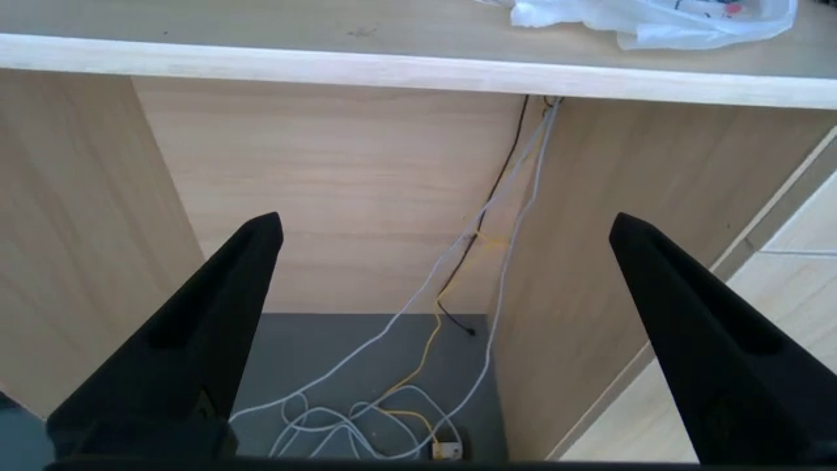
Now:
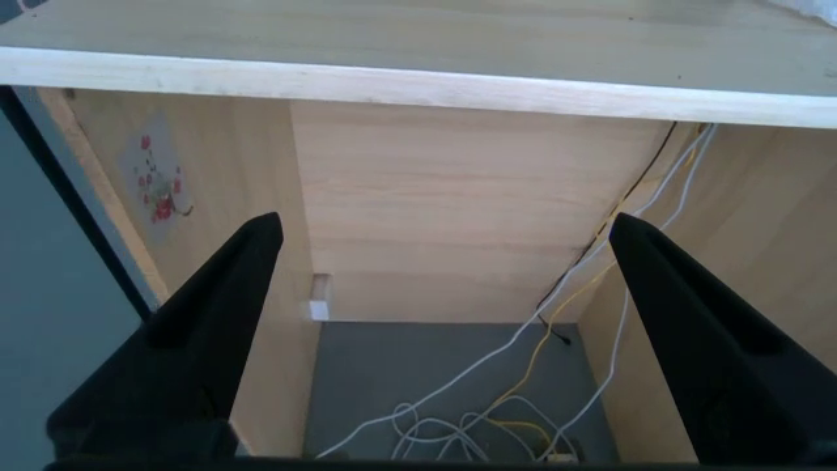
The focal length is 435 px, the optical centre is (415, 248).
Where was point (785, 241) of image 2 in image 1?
[597, 223]
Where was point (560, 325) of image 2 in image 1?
[463, 315]
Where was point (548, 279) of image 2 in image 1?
[444, 269]
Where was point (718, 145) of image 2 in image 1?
[559, 129]
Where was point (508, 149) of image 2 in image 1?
[361, 136]
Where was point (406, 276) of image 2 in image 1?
[298, 265]
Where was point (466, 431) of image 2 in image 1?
[353, 420]
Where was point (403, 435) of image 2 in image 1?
[289, 423]
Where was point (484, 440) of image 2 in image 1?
[370, 429]
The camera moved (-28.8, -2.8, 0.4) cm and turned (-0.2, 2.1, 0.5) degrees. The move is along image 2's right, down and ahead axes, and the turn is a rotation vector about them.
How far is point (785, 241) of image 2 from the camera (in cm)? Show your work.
Match in image 1: (597, 223)
Lens distortion: small
Corrected for the turn = (597, 223) rotated by (0.2, -2.1, -0.5) degrees = (578, 220)
Disparity in x = 578 - 785 = -207 px
Pixels from centre = 578 - 415 = 163 px
Depth = (focal length * move right - pixels from centre * move ahead) / disparity = (435 * (-28.8) - 163 * 0.4) / (-207) = (-12528 - 65.2) / (-207) = -12593.2 / (-207) = 60.8 cm
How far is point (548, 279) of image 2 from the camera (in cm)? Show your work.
Match in image 1: (444, 269)
Lens distortion: small
Corrected for the turn = (444, 269) rotated by (0.2, -2.1, -0.5) degrees = (428, 267)
Disparity in x = 428 - 548 = -120 px
Pixels from centre = 428 - 415 = 13 px
Depth = (focal length * move right - pixels from centre * move ahead) / disparity = (435 * (-28.8) - 13 * 0.4) / (-120) = (-12528 - 5.2) / (-120) = -12533.2 / (-120) = 104.4 cm
